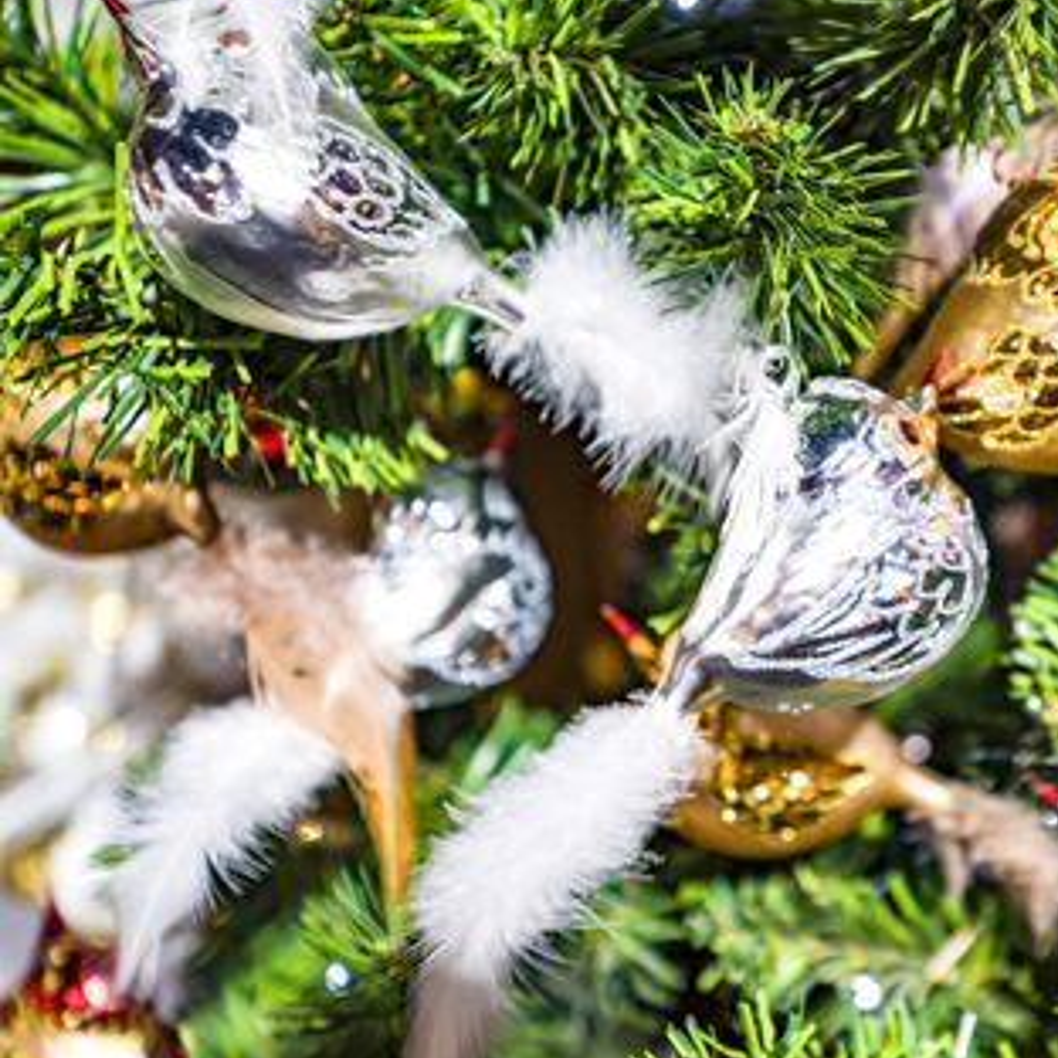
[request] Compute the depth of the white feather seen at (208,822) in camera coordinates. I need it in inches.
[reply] ~25.0 in.
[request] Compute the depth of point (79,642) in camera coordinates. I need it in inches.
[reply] ~29.4 in.
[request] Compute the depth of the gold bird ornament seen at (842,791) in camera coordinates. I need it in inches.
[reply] ~26.2 in.
